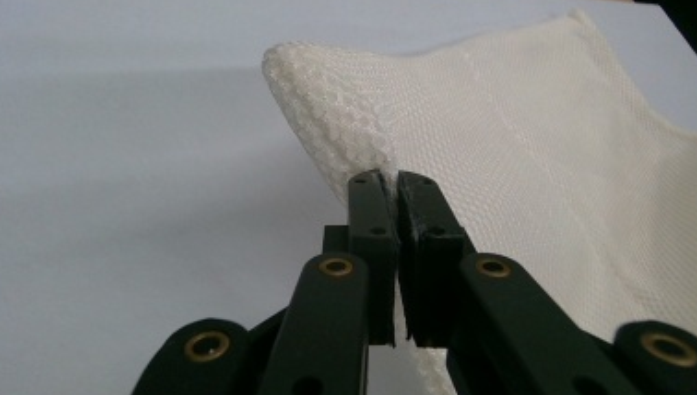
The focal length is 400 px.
Question: Depth to the spot at pixel (211, 152), please. Give it in centimeters. Number only.
Answer: 20.6

Question: Need to know the nearer one: the spot at pixel (635, 298) or the spot at pixel (216, 194).
Answer: spot at pixel (216, 194)

Question: Taking 27 cm as the threshold, is the spot at pixel (246, 274) beyond it from the camera? (yes/no)
Answer: No

Question: does the spot at pixel (113, 244) sit closer to the lens than the spot at pixel (238, 200) does
(yes/no)
Answer: Yes

Question: So how far away from us is the spot at pixel (220, 342) in this picture? Give it in centimeters. Number only.
Answer: 6.1

Question: How far is it from the spot at pixel (220, 342) over to the spot at pixel (238, 200)? Give it in centimeters. Number only.
Answer: 14.7

